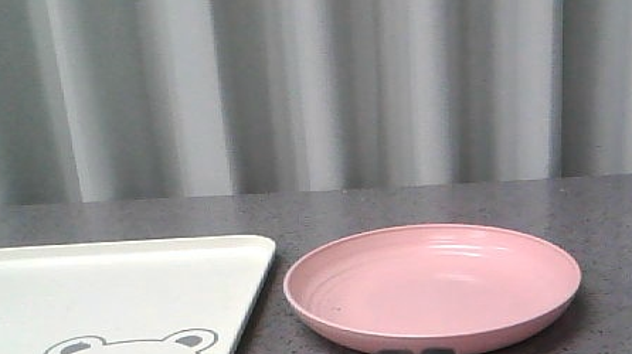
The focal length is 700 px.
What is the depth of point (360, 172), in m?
0.83
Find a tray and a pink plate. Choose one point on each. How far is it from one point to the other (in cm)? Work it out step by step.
Tray: at (88, 333), depth ~ 46.2 cm
Pink plate: at (469, 289), depth ~ 49.7 cm
Difference across the image ~ 25.3 cm
Depth difference = 49.7 - 46.2 = 3.5 cm
Straight-line distance = sqrt(difference across the image**2 + depth difference**2) = sqrt(25.3**2 + 3.5**2) = 25.5 cm
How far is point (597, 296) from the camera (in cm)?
49.2
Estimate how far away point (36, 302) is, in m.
0.51
